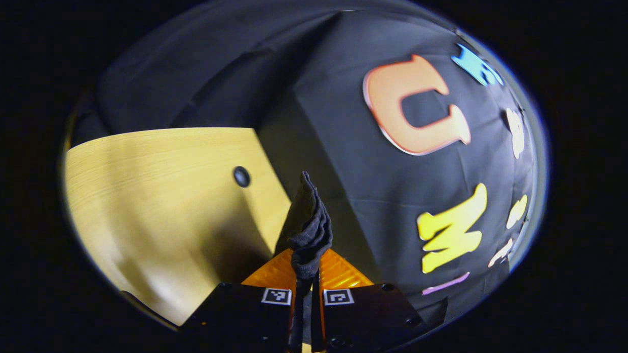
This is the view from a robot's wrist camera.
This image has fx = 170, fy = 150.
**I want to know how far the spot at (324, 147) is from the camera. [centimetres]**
39.9 cm.

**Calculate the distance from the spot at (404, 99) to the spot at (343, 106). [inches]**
6.7 in.

